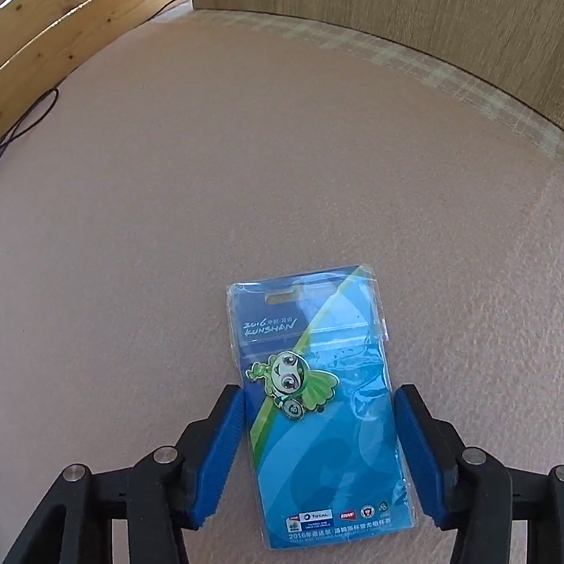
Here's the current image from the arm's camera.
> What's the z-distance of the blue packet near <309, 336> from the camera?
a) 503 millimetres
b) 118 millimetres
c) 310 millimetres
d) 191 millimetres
b
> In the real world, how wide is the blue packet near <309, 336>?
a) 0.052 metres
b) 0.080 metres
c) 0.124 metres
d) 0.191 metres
a
